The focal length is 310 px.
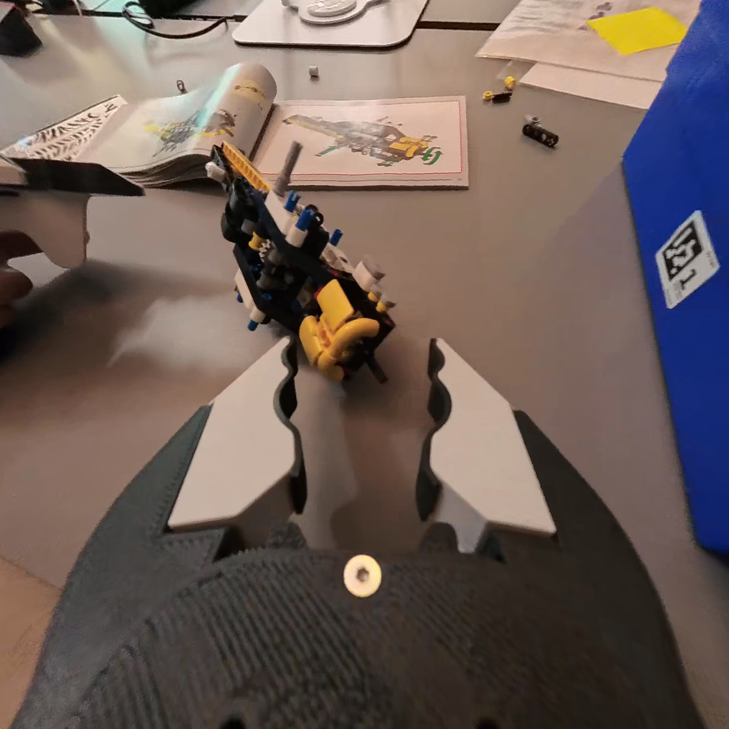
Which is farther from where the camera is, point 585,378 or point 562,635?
point 585,378

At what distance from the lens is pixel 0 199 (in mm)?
177

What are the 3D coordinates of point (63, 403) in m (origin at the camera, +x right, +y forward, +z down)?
(-0.183, 0.186, 0.023)

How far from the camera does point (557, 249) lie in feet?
0.67

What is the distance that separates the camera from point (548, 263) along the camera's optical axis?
0.20m

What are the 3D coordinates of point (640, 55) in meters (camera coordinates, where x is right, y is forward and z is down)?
(0.262, 0.290, -0.293)

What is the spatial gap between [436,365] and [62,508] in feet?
0.67

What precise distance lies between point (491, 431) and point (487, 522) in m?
0.03

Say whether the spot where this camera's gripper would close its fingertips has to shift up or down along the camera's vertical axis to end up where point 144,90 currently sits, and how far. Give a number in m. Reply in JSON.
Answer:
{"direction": "up", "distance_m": 0.298}

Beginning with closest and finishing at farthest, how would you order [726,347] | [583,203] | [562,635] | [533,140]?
[562,635]
[726,347]
[583,203]
[533,140]

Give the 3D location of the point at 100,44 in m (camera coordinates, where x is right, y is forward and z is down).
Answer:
(-0.358, 0.415, -0.434)

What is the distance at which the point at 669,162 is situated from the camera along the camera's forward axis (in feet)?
0.57

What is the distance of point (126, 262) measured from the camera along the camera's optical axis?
0.23 meters

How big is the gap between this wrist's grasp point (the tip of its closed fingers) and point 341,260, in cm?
4.3

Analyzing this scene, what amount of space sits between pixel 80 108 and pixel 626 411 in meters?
0.58

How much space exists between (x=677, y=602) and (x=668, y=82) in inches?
10.98

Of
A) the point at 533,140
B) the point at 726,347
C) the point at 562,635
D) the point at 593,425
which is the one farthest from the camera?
the point at 533,140

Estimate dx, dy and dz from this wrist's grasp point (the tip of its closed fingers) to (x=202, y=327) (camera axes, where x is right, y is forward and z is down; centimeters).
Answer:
(-10.7, 4.9, -1.0)

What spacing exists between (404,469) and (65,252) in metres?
0.25

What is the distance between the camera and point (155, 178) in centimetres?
26.4

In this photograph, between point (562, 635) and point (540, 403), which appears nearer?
point (562, 635)

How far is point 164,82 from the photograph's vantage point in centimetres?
35.4

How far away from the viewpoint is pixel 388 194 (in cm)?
24.1

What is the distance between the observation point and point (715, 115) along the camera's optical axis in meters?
0.14

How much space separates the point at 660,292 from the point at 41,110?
61.4 cm

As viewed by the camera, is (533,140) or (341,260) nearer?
(341,260)

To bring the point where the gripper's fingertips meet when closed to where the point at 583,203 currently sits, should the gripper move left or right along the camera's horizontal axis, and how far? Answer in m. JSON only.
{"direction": "right", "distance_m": 0.156}
